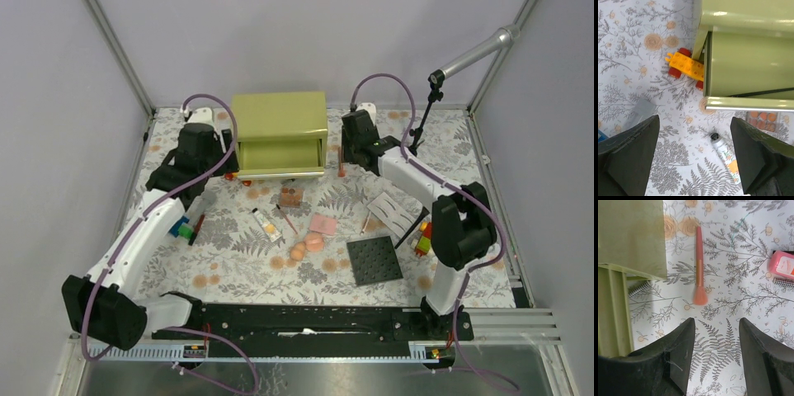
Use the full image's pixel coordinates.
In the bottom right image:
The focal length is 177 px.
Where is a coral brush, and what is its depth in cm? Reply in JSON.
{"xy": [699, 266], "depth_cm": 26.5}
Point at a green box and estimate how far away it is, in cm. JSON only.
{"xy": [612, 236], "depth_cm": 12.9}
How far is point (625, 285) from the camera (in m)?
0.183
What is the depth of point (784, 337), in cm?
27.5
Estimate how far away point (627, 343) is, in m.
0.188
